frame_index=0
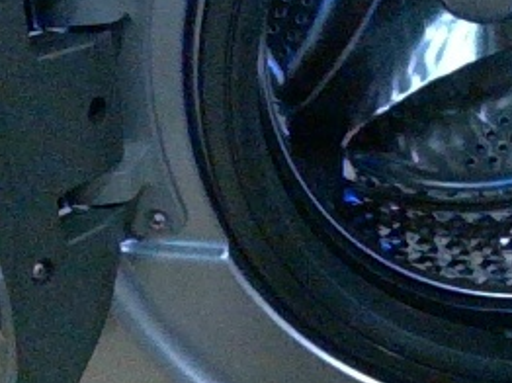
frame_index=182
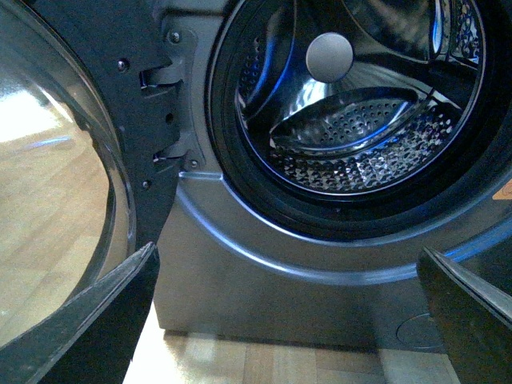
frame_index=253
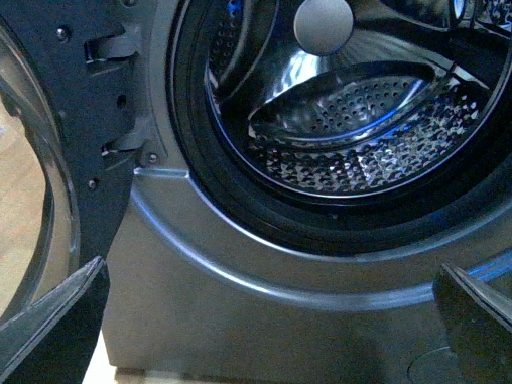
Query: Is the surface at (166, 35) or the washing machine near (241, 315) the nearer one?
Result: the surface at (166, 35)
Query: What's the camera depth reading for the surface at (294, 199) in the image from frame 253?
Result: roughly 52.5 centimetres
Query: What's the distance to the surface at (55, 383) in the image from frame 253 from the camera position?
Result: roughly 7.4 centimetres
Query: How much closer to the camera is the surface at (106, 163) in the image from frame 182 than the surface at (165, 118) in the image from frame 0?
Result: 17.3 centimetres
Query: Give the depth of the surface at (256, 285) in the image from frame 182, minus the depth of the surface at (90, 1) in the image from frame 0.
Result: 18.8 centimetres
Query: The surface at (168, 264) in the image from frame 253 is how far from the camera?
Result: roughly 49.7 centimetres
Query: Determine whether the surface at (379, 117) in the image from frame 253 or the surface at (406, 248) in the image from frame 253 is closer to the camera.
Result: the surface at (406, 248) in the image from frame 253
